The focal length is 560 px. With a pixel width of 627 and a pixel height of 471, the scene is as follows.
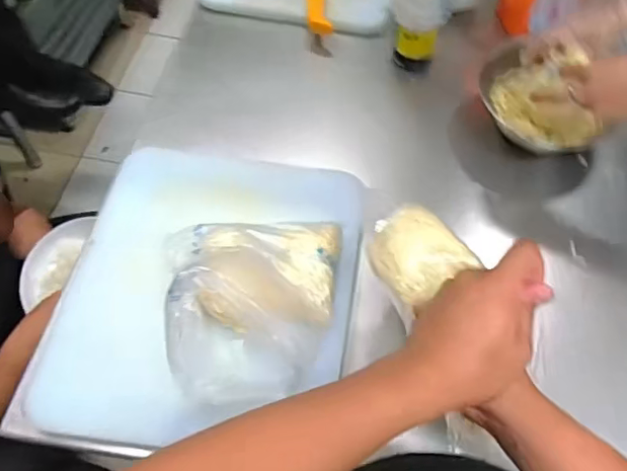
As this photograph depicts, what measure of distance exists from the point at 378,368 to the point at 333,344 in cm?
28.7

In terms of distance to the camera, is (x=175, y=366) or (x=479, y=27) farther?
(x=479, y=27)

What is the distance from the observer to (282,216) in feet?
2.512

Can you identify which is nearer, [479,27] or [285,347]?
[285,347]

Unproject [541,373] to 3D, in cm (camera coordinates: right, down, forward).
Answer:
(29.4, 17.7, 70.0)

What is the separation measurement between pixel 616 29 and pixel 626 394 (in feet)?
1.669

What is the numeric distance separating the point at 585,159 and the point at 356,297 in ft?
1.414

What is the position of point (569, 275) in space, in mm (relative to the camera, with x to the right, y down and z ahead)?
(343, 53, 724)

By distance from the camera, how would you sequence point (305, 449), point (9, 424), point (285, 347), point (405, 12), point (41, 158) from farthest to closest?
point (41, 158) > point (405, 12) > point (9, 424) > point (285, 347) > point (305, 449)

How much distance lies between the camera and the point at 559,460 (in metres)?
0.426

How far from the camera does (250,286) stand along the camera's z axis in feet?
1.831

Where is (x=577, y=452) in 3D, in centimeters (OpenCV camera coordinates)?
(20.8, 17.1, 42.5)

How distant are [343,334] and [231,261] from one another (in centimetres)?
19.8

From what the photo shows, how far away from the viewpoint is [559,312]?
715 mm

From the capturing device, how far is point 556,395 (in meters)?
0.686

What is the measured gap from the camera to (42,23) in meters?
1.724

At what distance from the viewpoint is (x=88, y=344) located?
66.9 cm

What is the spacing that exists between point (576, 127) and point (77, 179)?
161.5 centimetres

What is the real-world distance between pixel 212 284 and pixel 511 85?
0.587 metres

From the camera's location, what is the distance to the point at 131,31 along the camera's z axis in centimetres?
218.9

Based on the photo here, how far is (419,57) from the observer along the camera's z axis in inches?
35.79

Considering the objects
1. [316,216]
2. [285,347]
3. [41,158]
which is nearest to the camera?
[285,347]

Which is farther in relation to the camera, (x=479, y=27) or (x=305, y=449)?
(x=479, y=27)
